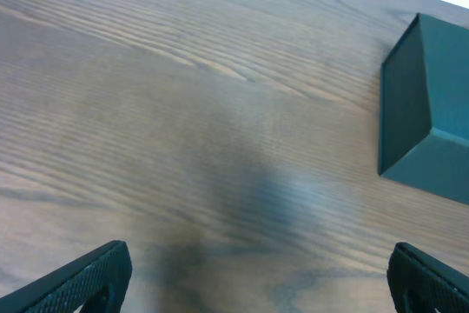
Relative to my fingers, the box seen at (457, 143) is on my right.
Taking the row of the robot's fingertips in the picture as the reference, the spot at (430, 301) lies below it.
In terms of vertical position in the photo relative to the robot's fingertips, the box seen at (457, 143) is further up.
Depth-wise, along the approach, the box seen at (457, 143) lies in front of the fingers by 14.1 centimeters.
